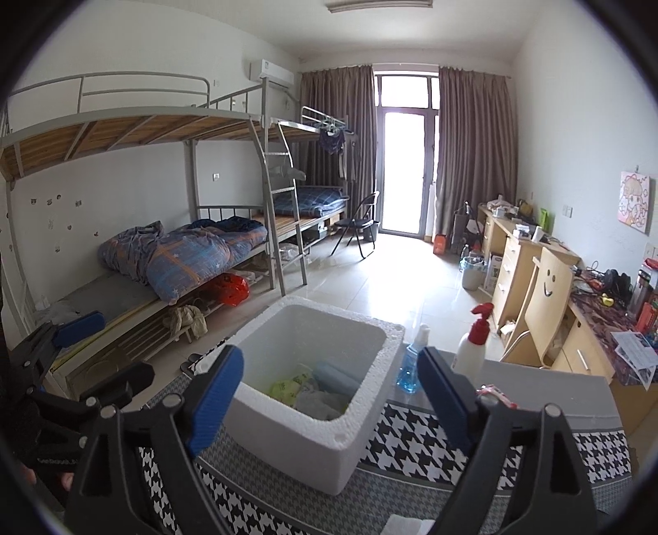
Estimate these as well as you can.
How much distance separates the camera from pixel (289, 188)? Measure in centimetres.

It's about 195.7 cm away.

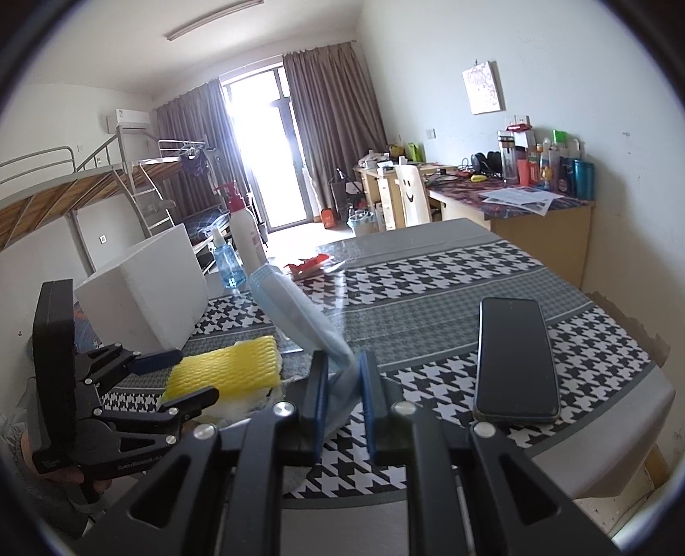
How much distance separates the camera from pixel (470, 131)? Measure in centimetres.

It's about 130.4 cm away.

